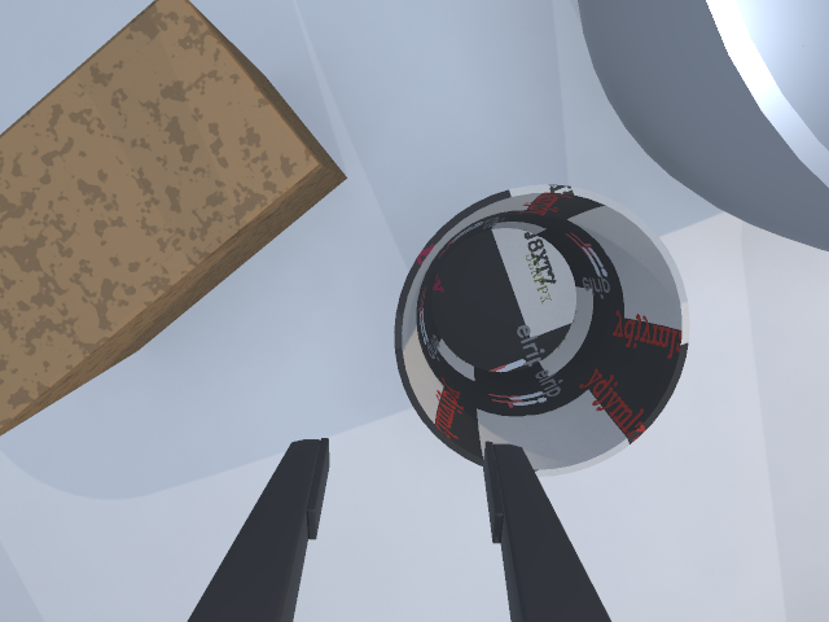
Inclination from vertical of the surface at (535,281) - 90°
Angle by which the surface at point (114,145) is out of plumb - 90°
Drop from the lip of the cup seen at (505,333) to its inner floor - 5.6 centimetres
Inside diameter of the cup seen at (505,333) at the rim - 6.8 centimetres
